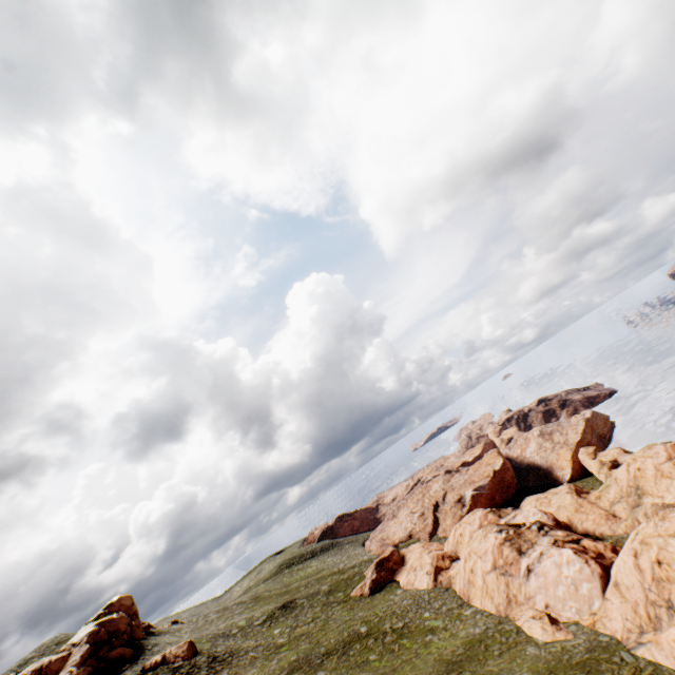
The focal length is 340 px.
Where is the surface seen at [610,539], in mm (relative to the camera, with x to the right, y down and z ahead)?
(31707, 23489, 39250)

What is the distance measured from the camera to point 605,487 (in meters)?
49.4

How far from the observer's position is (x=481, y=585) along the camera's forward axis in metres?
34.8

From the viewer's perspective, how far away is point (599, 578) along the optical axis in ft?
86.9

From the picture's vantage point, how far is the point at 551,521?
140ft

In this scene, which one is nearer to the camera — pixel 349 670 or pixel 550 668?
pixel 550 668

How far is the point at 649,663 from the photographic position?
1972cm

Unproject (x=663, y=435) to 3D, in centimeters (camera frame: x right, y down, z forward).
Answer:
(6492, 1940, 6712)

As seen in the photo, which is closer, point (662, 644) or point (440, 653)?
point (662, 644)

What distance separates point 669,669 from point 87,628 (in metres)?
60.7

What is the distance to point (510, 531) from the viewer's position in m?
35.5

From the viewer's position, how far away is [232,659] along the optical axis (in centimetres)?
3931

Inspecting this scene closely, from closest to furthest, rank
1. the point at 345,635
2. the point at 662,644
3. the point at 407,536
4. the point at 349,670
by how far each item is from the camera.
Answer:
1. the point at 662,644
2. the point at 349,670
3. the point at 345,635
4. the point at 407,536

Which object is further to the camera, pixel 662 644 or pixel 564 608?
pixel 564 608

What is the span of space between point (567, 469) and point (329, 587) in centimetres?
5373

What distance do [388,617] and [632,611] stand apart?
24.4 meters

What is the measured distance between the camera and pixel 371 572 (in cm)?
5356

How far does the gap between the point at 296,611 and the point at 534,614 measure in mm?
35260

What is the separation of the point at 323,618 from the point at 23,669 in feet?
118

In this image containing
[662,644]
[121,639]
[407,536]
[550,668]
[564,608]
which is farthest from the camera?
[407,536]

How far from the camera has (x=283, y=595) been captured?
60250 millimetres

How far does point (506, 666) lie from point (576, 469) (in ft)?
198

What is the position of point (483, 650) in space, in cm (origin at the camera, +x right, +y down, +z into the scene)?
(1139, 2438, 2631)
